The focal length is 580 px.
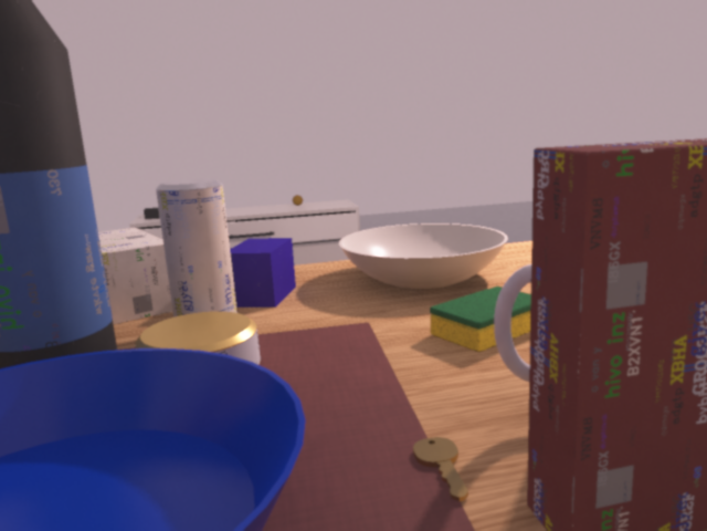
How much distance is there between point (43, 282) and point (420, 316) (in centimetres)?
30.2

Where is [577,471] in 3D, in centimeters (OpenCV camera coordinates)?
(8.8, 8.1, 22.3)

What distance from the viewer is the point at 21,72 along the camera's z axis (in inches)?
14.65

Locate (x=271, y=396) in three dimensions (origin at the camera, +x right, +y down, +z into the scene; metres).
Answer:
(-0.044, 0.070, 0.316)

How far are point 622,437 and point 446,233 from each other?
0.522 m

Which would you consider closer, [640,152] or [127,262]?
[640,152]

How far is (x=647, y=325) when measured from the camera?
0.700 feet

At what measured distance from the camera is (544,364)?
0.784ft

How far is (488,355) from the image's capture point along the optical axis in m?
0.442

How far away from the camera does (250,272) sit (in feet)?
1.933

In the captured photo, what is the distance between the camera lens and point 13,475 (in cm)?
32.3

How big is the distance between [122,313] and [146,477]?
294 millimetres

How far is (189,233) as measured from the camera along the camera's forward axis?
485 millimetres

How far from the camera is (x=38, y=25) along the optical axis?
0.385 m

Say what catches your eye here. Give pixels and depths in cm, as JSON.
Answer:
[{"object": "box", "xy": [654, 329], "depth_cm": 21.4}, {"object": "bowl", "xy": [421, 246], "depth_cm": 73.5}, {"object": "key", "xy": [444, 460], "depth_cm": 30.5}, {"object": "can", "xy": [196, 246], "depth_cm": 48.8}]
